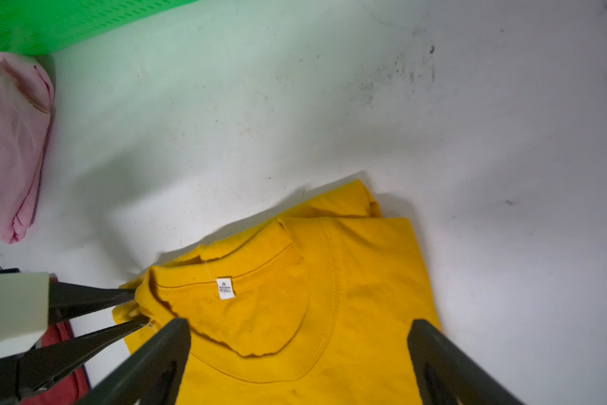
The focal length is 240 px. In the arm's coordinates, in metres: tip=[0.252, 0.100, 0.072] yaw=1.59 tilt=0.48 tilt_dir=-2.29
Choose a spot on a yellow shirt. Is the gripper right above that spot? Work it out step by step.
Yellow shirt: pixel (355, 279)
Spot straight below the gripper: (327, 268)
Gap right in the image ≈ 0.018 m
Gap up in the image ≈ -0.004 m
Image right, in the arm's axes = (cos(yaw), sin(yaw)) = (cos(1.59), sin(1.59)) = (-0.019, 1.000)
Image up, in the arm's axes = (-sin(yaw), cos(yaw)) = (-1.000, -0.019)
Move = gap right * image right + gap up * image up = 0.018 * (-0.019, 1.000) + (-0.004) * (-1.000, -0.019) = (0.004, 0.018) m
New position = tip + move = (0.252, 0.100) + (0.004, 0.018) = (0.256, 0.118) m
Distance to move = sqrt(0.004^2 + 0.018^2) = 0.018 m
Lined up (within 0.02 m)? 0.018 < 0.02, so yes
